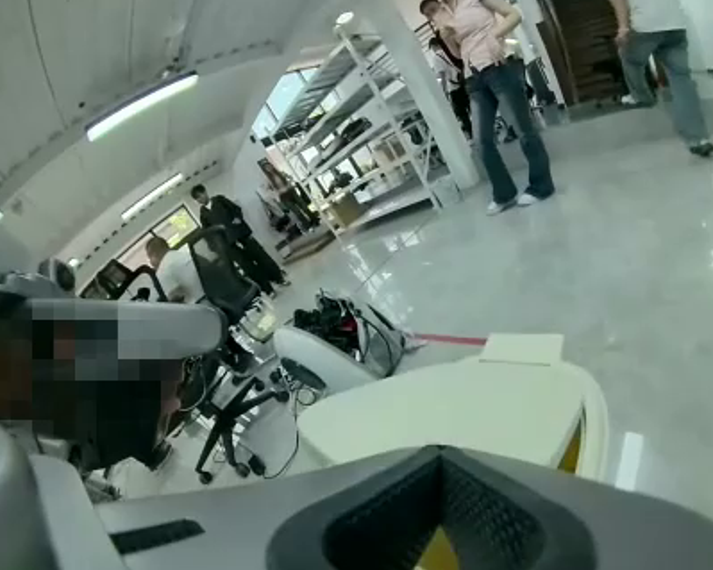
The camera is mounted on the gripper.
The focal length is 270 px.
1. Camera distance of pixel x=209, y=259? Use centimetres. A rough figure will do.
About 181 centimetres.
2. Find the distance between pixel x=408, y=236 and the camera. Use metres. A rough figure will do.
Pixel x=408, y=236 sits about 2.35 metres away.
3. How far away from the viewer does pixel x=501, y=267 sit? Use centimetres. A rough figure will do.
About 111 centimetres from the camera.
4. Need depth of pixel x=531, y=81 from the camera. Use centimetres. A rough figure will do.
Close to 390 centimetres.
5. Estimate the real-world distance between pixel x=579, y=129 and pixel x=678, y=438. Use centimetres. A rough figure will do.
That's roughly 251 centimetres.
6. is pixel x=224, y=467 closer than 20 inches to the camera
no
